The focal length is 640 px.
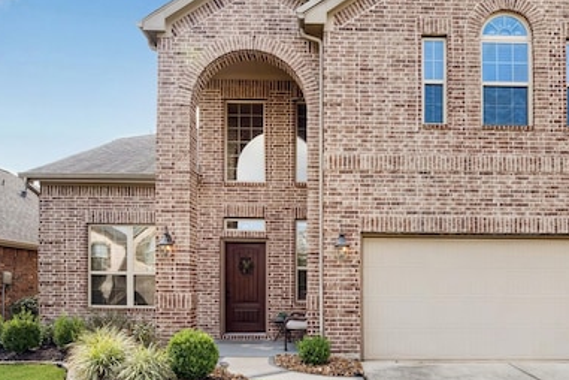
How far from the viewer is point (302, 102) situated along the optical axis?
15092mm

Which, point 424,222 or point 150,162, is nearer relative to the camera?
point 424,222

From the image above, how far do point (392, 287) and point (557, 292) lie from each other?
10.3 ft

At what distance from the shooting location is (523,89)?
11698 millimetres

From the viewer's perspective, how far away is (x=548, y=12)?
38.0ft

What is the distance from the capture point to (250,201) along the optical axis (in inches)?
591

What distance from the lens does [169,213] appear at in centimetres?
1304

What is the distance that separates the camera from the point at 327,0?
11.7m

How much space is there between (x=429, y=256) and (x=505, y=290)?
61.8 inches

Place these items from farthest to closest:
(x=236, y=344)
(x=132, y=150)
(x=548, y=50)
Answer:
(x=132, y=150)
(x=236, y=344)
(x=548, y=50)

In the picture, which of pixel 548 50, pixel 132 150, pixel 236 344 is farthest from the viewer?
pixel 132 150

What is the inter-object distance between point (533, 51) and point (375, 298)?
5490 millimetres

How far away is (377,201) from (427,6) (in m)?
3.78

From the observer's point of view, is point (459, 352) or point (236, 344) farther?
point (236, 344)

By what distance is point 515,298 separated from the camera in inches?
467

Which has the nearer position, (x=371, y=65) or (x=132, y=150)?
(x=371, y=65)

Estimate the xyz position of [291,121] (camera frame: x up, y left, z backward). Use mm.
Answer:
(1603, -180, -15074)

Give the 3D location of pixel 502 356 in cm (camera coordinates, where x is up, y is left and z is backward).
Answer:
(-309, -405, -1188)

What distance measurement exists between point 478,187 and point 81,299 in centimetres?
975

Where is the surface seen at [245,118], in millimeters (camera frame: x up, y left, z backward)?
(1694, 915, -15327)

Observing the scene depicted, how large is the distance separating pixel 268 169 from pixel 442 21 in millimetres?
5424

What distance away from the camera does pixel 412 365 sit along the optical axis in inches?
450

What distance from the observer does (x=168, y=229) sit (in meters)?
13.0
